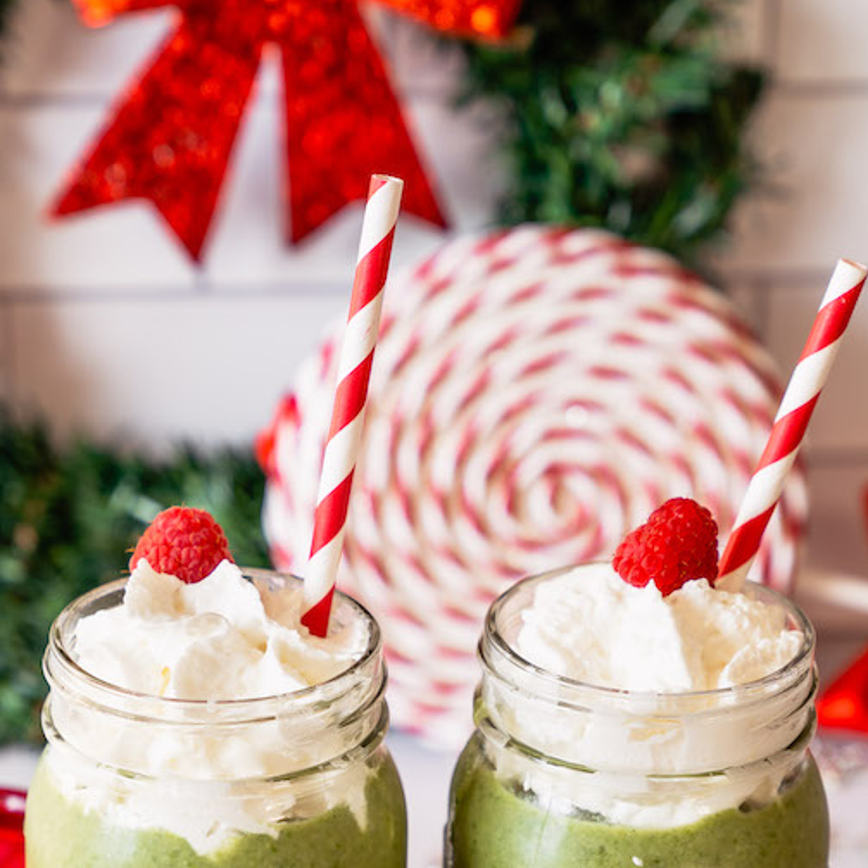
**how far is the red and white striped straw near (349, 399) from the peppermint swirl lollipop near (523, 439) in real life
A rough figure will do.**
about 22 cm

**From this vantage point, how far off is the red and white striped straw near (349, 399)? A rough figure will do.**
about 59 cm

